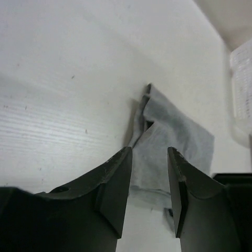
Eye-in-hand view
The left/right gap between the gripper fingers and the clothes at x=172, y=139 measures 3.3 centimetres to the right.
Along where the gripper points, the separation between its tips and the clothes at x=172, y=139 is 12.1 centimetres.
